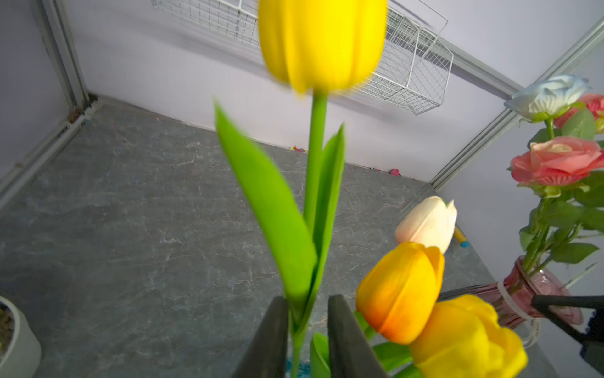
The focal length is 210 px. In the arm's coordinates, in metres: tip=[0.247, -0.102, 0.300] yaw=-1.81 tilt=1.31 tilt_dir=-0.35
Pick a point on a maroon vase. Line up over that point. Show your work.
Maroon vase: pixel (535, 287)
Where the gripper would land: (304, 306)
Error right in the picture ≈ 0.404 m
Error up in the picture ≈ 0.099 m
Picture right, in the arm's axes = (cos(yaw), sin(yaw)) = (cos(-1.81), sin(-1.81)) = (-0.237, -0.972)
Picture up, in the arm's axes = (-sin(yaw), cos(yaw)) = (0.972, -0.237)
Move = error right × picture right + error up × picture up = 0.404 × (-0.237, -0.972) + 0.099 × (0.972, -0.237) = (0.000, -0.416) m
New position = tip + move = (0.247, -0.102) + (0.000, -0.416) = (0.247, -0.518) m
Length of the move = √(0.000² + (-0.416)²) = 0.416 m
Lined up to begin with (within 0.02 m)? 0.416 ≥ 0.02, so no
